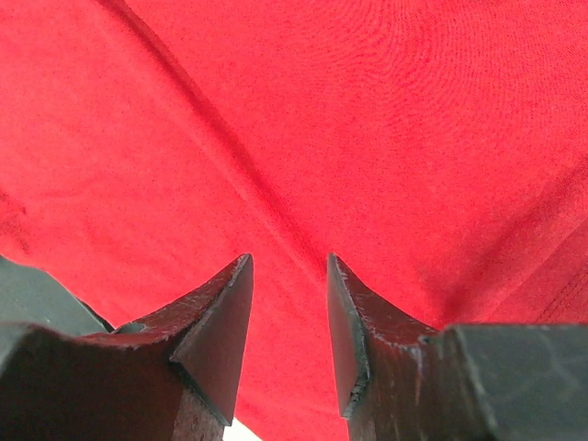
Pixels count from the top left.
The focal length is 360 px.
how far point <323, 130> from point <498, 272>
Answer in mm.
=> around 131 mm
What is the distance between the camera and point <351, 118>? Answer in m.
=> around 0.208 m
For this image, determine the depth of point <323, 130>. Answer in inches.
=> around 8.4 in
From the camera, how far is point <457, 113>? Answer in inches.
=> around 7.5 in
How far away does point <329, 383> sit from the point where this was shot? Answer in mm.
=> around 269 mm
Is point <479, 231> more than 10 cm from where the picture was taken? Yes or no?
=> yes
